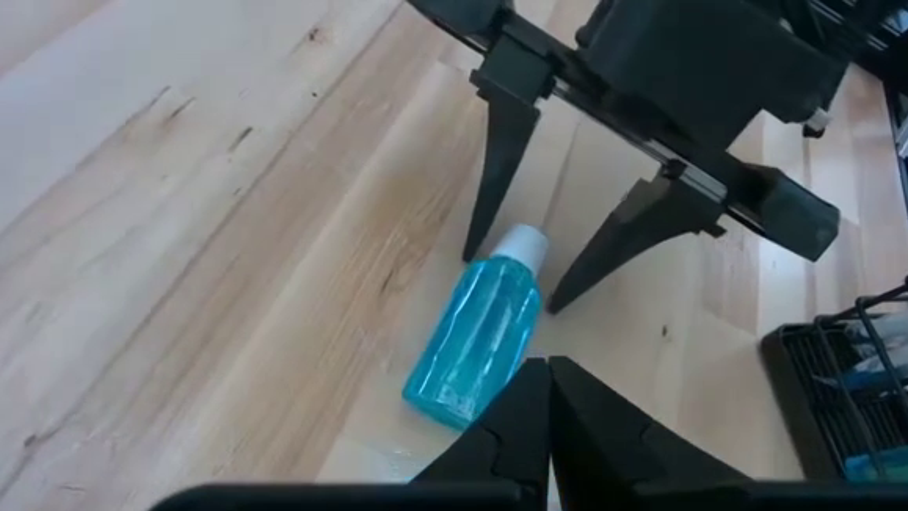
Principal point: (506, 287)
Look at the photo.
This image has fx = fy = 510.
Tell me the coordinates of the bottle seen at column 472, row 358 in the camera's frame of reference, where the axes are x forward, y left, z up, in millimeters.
[189, 12, -26]
